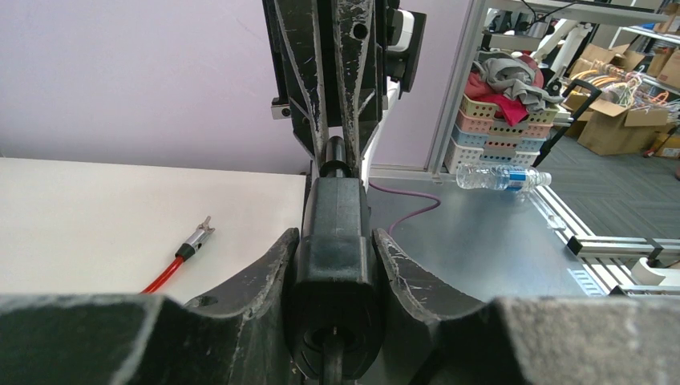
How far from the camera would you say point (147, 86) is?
714mm

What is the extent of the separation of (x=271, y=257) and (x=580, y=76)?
427.4 cm

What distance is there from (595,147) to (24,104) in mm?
3747

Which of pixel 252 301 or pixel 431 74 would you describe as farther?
pixel 431 74

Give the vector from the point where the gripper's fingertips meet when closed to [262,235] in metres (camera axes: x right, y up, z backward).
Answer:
(-0.140, -0.057, -0.464)

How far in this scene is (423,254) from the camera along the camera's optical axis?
24.09 inches

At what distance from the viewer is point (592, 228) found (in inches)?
81.84

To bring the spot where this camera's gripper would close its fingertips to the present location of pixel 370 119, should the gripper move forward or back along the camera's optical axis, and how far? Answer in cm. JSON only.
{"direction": "forward", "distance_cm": 5.2}

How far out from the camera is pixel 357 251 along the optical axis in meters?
0.092

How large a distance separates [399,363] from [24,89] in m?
0.943

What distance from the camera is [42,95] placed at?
710 mm

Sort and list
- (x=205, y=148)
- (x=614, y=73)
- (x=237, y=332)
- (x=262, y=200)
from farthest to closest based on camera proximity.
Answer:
(x=614, y=73) > (x=205, y=148) > (x=262, y=200) > (x=237, y=332)

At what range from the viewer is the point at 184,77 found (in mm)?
709

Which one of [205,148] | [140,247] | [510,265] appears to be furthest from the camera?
[205,148]

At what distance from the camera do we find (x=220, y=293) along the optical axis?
7.9 cm

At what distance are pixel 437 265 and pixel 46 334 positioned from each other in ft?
1.978

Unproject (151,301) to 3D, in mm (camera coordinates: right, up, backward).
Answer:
(-22, -12, -39)

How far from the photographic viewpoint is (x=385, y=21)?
19.8cm

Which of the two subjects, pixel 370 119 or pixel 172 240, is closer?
pixel 370 119

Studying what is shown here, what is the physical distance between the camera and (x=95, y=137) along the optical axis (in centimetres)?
76.9

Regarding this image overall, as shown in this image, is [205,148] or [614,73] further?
[614,73]

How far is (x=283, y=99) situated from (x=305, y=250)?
157mm

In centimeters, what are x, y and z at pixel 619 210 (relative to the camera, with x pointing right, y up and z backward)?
(185.4, -11.6, -228.5)

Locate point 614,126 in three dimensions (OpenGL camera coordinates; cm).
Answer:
(229.6, 56.5, -288.0)

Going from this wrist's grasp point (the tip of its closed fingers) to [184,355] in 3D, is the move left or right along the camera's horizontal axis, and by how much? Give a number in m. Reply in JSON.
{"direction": "left", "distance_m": 0.019}

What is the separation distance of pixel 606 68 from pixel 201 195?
4.263m

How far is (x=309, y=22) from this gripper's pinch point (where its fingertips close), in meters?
0.108
